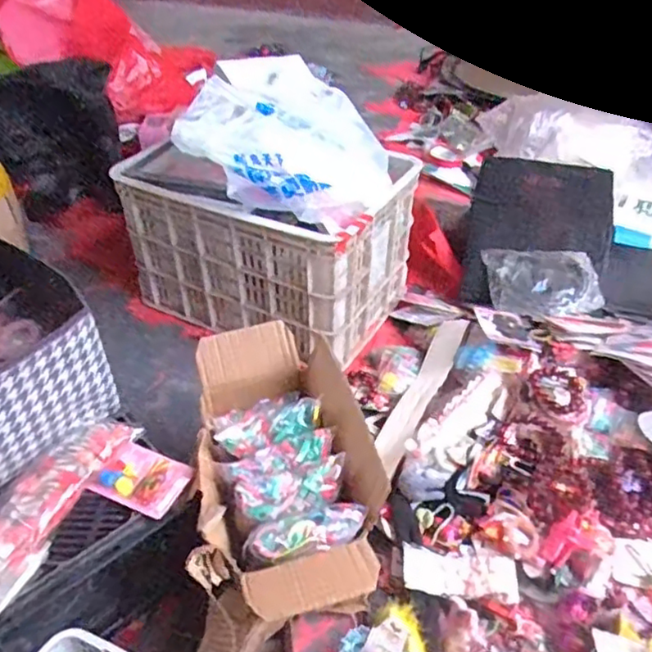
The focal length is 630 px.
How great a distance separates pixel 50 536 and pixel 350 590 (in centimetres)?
33.7

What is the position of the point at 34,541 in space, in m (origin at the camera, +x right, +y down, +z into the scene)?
(-0.315, 0.232, 0.683)

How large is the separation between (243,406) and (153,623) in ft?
1.00

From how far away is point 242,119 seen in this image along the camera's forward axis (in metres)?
1.04

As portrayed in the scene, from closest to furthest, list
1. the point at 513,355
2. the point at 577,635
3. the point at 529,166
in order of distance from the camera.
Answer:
the point at 577,635
the point at 513,355
the point at 529,166

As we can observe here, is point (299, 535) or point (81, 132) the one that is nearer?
point (299, 535)

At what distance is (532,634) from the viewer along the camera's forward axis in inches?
31.17

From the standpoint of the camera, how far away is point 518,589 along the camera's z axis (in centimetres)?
82.0

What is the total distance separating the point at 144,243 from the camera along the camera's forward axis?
1.23m

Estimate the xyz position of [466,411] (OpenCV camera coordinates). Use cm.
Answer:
(22.1, 13.5, 99.4)

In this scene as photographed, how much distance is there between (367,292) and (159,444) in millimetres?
479

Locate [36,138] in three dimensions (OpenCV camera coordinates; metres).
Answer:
(-0.634, -0.410, 1.383)

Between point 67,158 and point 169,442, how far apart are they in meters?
0.74

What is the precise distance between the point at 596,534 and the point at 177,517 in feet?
1.83

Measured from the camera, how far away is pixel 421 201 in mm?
1354

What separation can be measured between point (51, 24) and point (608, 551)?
1.61m

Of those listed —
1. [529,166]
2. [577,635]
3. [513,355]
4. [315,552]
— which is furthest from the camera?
[529,166]

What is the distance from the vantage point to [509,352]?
1.07m

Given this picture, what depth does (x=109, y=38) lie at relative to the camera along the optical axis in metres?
1.74

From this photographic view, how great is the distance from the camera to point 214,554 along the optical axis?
2.152 ft

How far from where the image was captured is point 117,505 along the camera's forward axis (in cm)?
75.4

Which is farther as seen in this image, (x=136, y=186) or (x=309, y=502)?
(x=136, y=186)

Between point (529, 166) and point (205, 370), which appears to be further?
point (529, 166)
